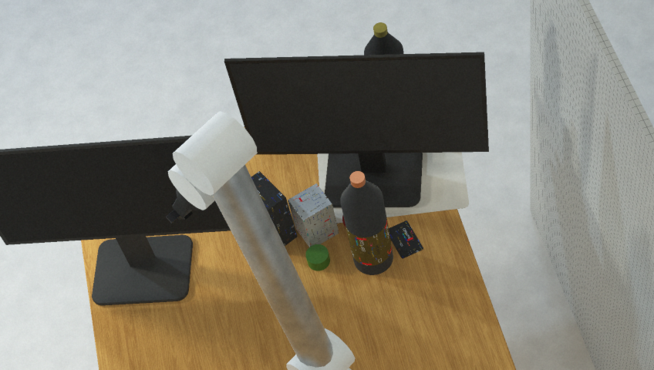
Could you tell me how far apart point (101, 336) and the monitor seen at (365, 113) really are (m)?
About 0.75m
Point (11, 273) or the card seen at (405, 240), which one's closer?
The card seen at (405, 240)
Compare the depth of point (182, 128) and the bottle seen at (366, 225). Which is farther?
Point (182, 128)
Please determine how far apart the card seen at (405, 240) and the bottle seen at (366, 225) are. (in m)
About 0.23m
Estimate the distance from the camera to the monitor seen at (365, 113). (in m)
About 2.62m
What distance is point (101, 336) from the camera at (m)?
About 2.68m
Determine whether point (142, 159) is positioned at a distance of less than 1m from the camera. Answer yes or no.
No
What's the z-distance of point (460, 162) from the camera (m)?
About 2.82m
